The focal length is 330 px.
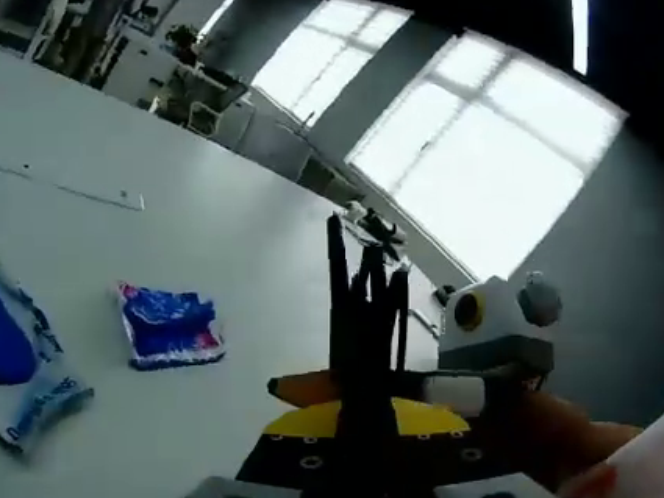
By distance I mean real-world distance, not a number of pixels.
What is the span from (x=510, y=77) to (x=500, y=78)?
87 millimetres

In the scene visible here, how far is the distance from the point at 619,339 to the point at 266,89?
184.28 inches

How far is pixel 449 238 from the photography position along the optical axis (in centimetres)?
236.8

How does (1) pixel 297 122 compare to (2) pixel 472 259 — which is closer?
(2) pixel 472 259

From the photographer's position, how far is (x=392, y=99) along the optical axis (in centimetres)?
282.5

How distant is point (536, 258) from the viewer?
1906mm

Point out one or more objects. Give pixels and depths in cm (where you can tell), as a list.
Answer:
- thin white strip [69, 186]
- white table [217, 220]: 67.2 cm
- black cable coil [366, 337]
- small blue packet [171, 325]: 33.4 cm

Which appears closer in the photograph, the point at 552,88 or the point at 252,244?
the point at 252,244

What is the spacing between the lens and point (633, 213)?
1.507m

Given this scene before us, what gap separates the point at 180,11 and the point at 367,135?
13.958 feet

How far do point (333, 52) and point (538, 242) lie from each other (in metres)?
3.168

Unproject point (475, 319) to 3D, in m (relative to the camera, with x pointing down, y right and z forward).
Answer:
(0.046, 0.093, 0.196)

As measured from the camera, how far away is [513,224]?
2081mm

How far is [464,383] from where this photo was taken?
0.136 metres

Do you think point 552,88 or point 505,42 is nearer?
point 552,88

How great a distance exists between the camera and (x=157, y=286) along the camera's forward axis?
392mm

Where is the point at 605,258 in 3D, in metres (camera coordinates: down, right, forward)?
(0.051, 1.768, 1.603)

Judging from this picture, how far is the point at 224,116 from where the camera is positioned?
9.669ft
